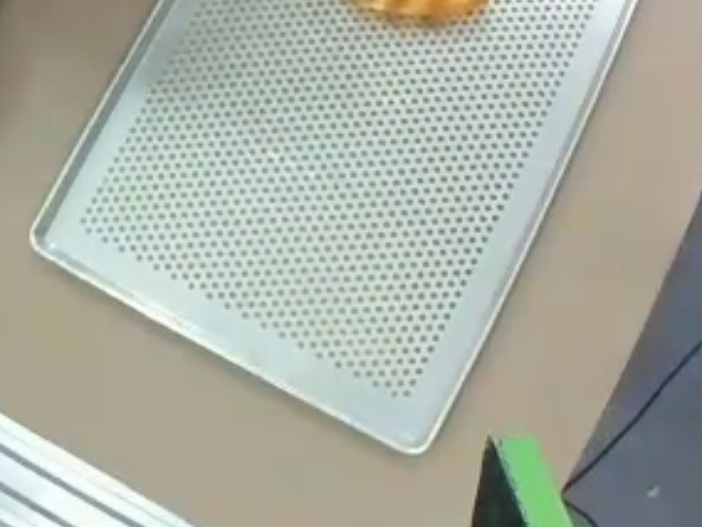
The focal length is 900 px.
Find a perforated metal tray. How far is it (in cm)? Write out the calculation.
Position in the image: (310, 181)
Edge pixels: (162, 1), (544, 204)
Apparent size = √((544 − 162)² + (204 − 1)²) = 433 px
Real size ≈ 30.6 cm
Depth = focal length × real size ÷ apparent size = 900 × 30.6 ÷ 433 = 63.6 cm
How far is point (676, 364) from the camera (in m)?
1.39
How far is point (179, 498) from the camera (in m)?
0.58
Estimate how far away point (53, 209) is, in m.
0.62
